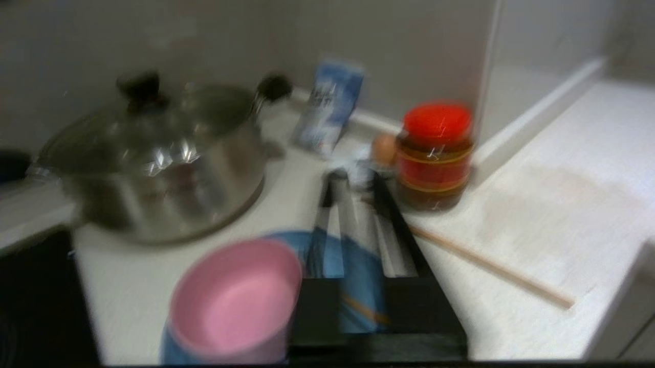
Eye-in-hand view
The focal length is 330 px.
Prompt: For this image, is the camera closer to the spot at (276,350) or not, when compared with the spot at (290,256)? True or false?
Response: True

Prompt: Distance of the spot at (459,282) from the lens?
Response: I'd say 34.1 cm.

Prompt: Tell me how far into the scene the spot at (266,240) sits, measured from the camera.
Response: It's about 33.9 cm away.

Prompt: Give the depth of the spot at (444,248) relative to the camera.
Response: The camera is 38.2 cm from the spot at (444,248).

Prompt: Please compute the straight-line distance between the spot at (370,141) and the spot at (276,350).
Response: ~40.1 cm

Prompt: In three-dimensional space, how far apart are the spot at (266,240) and the spot at (444,248)?
Response: 20.2 cm

Prompt: If I'm looking through this camera, how far away is the spot at (370,141)?
Response: About 57.8 cm from the camera.

Prompt: How far does the camera sit from the spot at (375,142)?
Response: The spot at (375,142) sits about 51.1 cm away.

